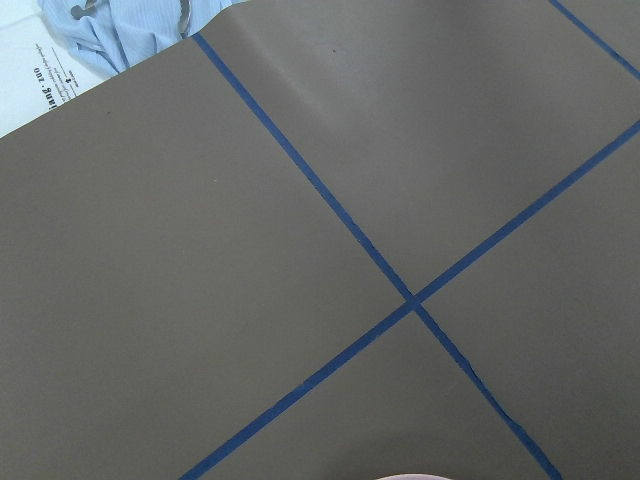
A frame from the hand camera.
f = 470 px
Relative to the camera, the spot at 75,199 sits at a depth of 475mm.
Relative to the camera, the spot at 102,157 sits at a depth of 491mm.
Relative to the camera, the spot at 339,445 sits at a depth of 410mm.
